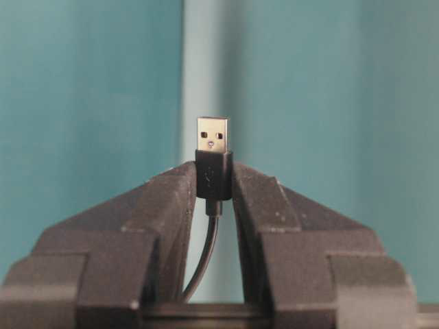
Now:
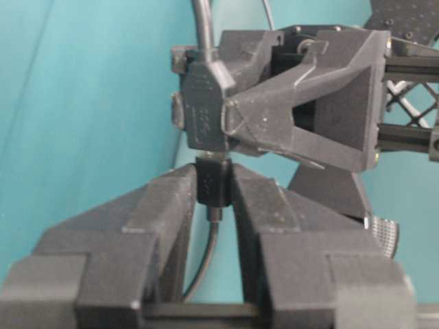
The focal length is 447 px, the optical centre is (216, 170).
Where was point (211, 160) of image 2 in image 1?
moved
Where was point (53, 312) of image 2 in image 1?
on the gripper
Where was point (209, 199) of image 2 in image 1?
moved
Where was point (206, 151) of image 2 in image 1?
moved
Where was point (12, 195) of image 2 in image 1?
[10, 60]
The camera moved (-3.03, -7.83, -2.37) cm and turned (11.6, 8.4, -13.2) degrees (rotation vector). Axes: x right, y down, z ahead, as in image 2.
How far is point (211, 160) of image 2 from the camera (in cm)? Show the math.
Same point in image 1: it moved, so can't triangulate
Depth: about 15.8 cm
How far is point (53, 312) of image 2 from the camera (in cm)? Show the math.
Same point in image 1: it moves with the camera, so can't triangulate
Depth: about 6.6 cm
